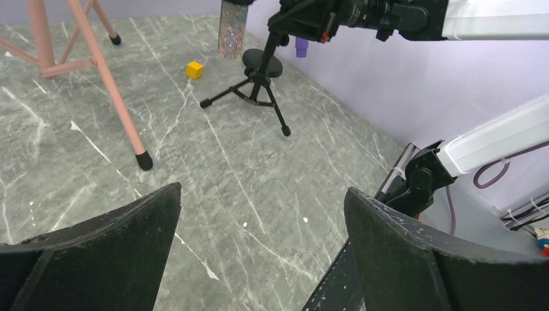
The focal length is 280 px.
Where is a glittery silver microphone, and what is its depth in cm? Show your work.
Pixel: (231, 45)
Edges: (219, 28), (245, 30)
Apparent span = sqrt((245 - 219)^2 + (30 - 28)^2) = 26 px
Real span ≈ 3.8 cm
Depth = focal length * real span / apparent span = 280 * 3.8 / 26 = 40.9 cm
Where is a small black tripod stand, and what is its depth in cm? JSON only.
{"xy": [259, 74], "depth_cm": 55.7}
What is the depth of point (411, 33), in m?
0.42
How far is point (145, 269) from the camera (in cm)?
10.8
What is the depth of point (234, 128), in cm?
54.9
